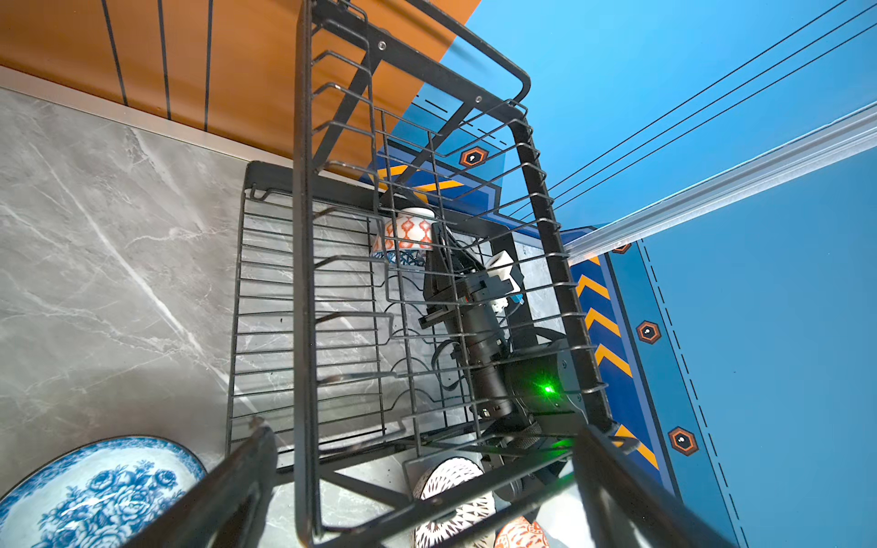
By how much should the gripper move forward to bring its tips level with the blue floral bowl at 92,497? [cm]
7.4 centimetres

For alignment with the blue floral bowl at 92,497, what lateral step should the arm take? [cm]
24.6 centimetres left

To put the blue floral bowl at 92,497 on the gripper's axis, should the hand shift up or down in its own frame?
down

